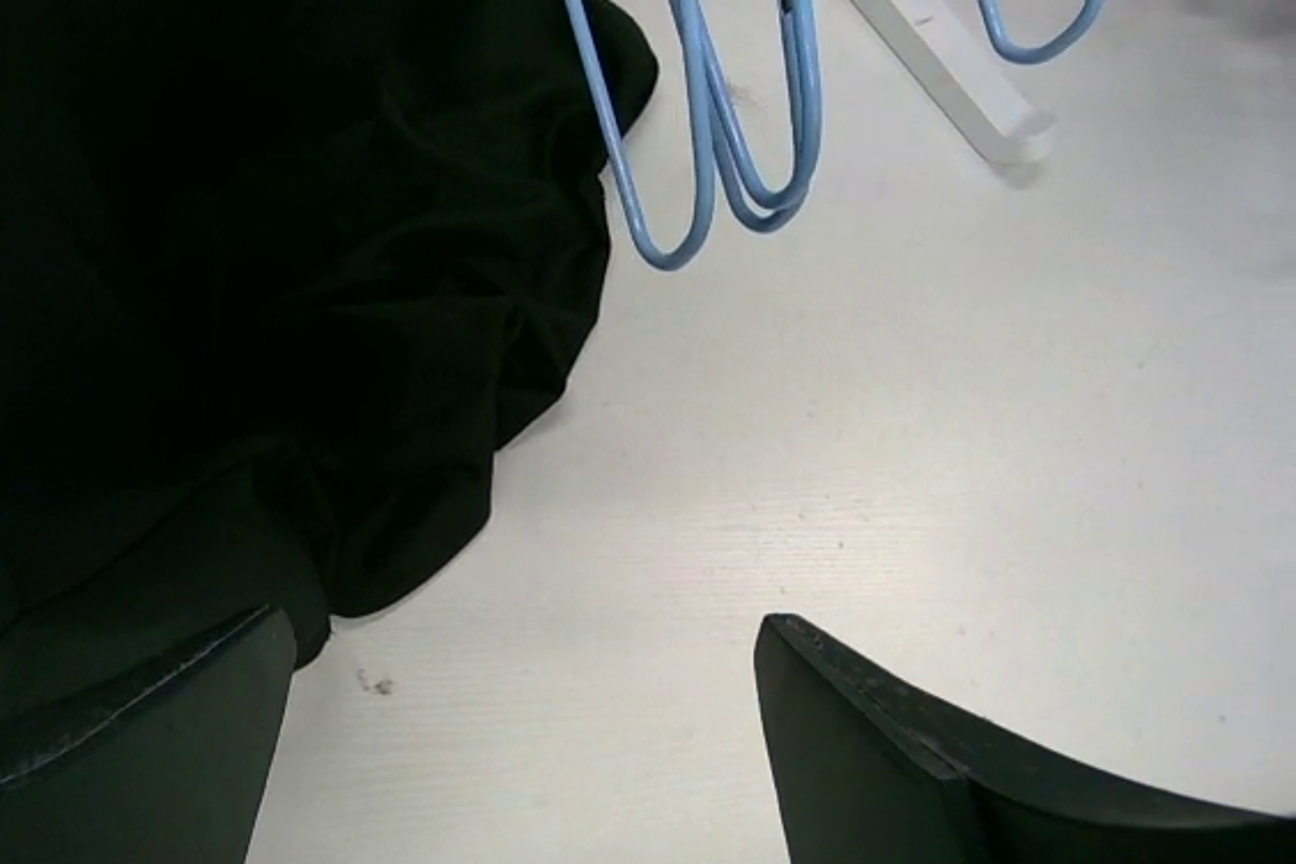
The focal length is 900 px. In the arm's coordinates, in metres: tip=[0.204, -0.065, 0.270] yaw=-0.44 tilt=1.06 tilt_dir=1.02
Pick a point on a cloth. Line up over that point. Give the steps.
Cloth: pixel (217, 253)
Where the gripper would land: (425, 659)
Gap right in the picture ≈ -0.095 m
Gap up in the picture ≈ 0.166 m
Picture right, in the arm's axes = (cos(yaw), sin(yaw)) = (cos(-0.44), sin(-0.44)) = (0.905, -0.426)
Picture up, in the arm's axes = (-sin(yaw), cos(yaw)) = (0.426, 0.905)
Move = gap right × picture right + gap up × picture up = -0.095 × (0.905, -0.426) + 0.166 × (0.426, 0.905) = (-0.015, 0.191) m
New position = tip + move = (0.204, -0.065) + (-0.015, 0.191) = (0.189, 0.126) m
Length of the move = √((-0.015)² + 0.191²) = 0.192 m
Lined up already (within 0.02 m)? 0.192 ≥ 0.02, so no
